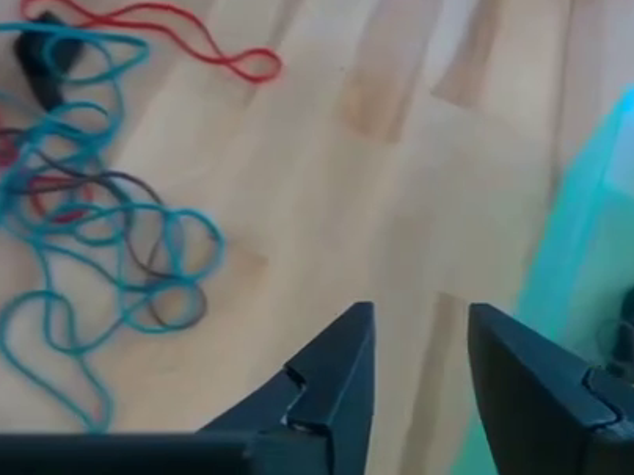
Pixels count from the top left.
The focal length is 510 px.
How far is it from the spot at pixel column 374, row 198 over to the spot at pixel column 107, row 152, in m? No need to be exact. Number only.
0.14
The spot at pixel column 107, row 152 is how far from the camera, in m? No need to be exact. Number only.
0.27
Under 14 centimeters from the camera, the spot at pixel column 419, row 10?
no
